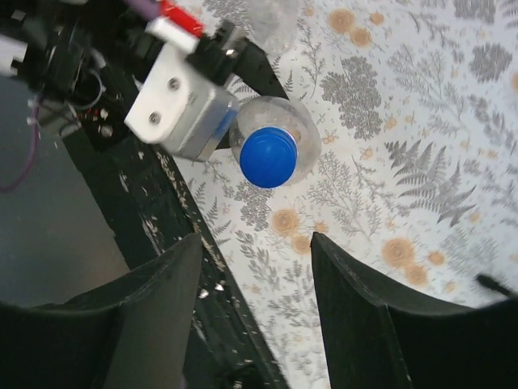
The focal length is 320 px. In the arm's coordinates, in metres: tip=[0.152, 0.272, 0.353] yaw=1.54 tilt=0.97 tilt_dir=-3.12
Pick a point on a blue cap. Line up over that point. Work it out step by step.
Blue cap: at (269, 151)
Going straight down, the gripper lands at: (278, 231)
Offset right in the picture ~ 0.006 m, after correcting for the viewing angle (in raw pixels, the point is left of the landing spot)
Offset up in the picture ~ 0.043 m
Picture right, in the arm's axes = (cos(yaw), sin(yaw)) = (cos(1.54), sin(1.54)) = (0.031, 1.000)
Picture up, in the arm's axes = (-sin(yaw), cos(yaw)) = (-1.000, 0.031)
Move = offset right * picture right + offset up * picture up = 0.006 * (0.031, 1.000) + 0.043 * (-1.000, 0.031) = (-0.043, 0.007) m
Target = tip + move = (0.152, 0.272) + (-0.043, 0.007) = (0.109, 0.279) m
Length of the move = sqrt((-0.043)**2 + 0.007**2) = 0.044 m
Already lined up (within 0.02 m)? 0.044 >= 0.02, so no
